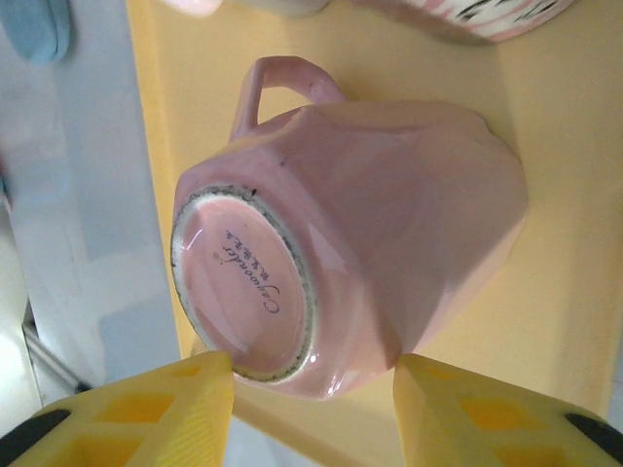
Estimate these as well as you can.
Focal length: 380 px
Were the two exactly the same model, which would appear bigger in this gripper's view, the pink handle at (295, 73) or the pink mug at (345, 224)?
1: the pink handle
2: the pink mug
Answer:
2
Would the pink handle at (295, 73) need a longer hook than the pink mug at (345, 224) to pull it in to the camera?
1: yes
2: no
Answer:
1
